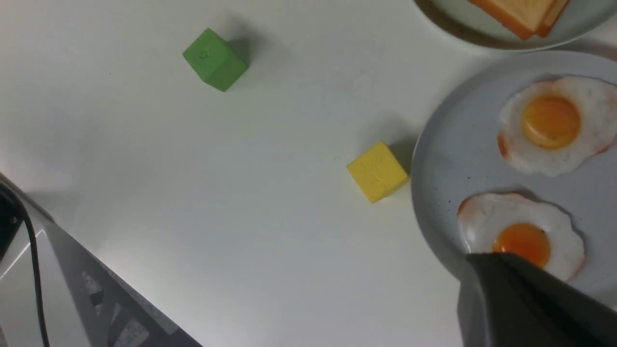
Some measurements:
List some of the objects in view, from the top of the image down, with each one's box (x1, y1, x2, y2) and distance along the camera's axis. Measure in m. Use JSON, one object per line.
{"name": "green cube", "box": [183, 28, 248, 92], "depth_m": 0.386}
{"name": "gray plate", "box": [411, 51, 617, 306], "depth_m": 0.353}
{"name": "fried egg", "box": [497, 76, 617, 177], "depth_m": 0.326}
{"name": "yellow cube", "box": [347, 141, 409, 203], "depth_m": 0.339}
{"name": "fried egg", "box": [457, 193, 585, 281], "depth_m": 0.325}

